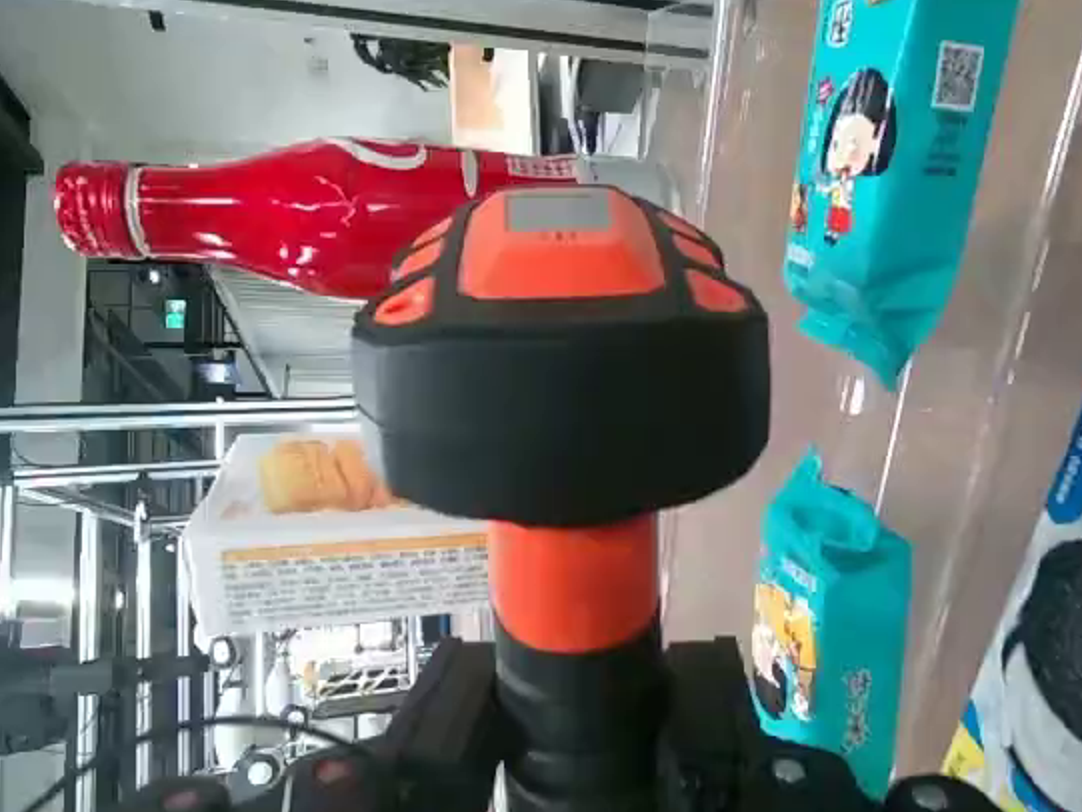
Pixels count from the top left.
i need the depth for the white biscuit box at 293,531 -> 24.2 cm
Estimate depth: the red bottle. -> 23.1 cm
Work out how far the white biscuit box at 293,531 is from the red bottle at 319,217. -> 9.7 cm
